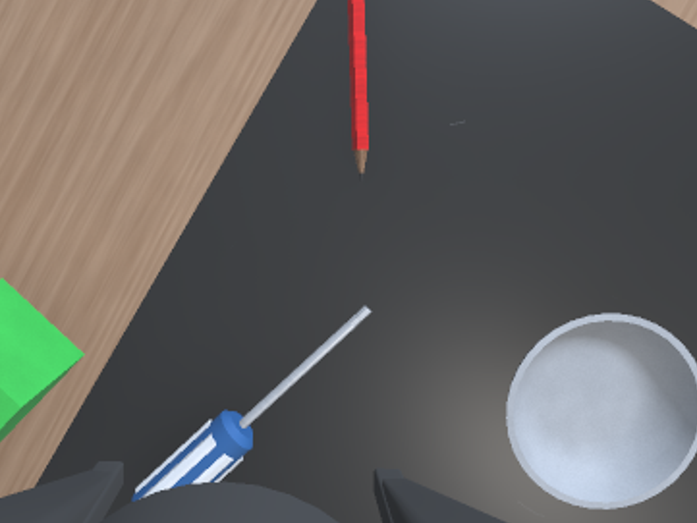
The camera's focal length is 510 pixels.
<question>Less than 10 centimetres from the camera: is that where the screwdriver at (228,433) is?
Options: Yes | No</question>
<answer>No</answer>
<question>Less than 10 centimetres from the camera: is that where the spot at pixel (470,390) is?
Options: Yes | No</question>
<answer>No</answer>
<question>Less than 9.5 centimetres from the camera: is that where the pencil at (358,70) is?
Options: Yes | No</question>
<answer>No</answer>
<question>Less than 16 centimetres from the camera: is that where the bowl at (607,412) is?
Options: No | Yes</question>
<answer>No</answer>
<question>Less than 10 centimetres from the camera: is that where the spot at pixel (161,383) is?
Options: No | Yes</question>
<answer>No</answer>
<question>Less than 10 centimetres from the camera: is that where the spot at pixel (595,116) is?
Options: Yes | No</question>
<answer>No</answer>
